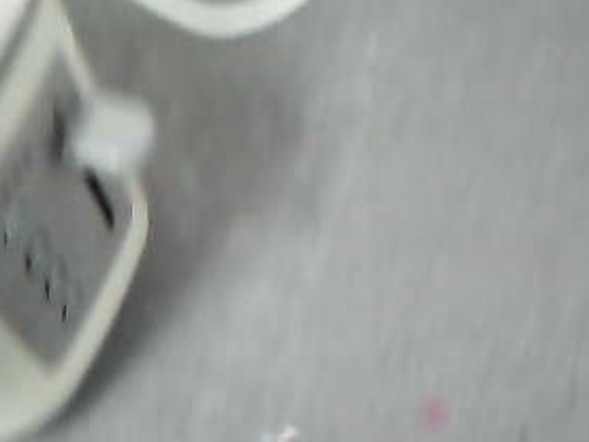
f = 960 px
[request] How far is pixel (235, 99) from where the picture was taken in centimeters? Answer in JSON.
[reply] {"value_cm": 48.7}
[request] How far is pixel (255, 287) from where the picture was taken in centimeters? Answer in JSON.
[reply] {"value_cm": 43.6}
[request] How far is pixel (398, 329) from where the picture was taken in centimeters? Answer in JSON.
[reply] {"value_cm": 41.9}
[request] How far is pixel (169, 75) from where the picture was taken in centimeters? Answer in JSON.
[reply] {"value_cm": 49.8}
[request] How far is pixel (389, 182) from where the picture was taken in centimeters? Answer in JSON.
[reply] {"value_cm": 45.6}
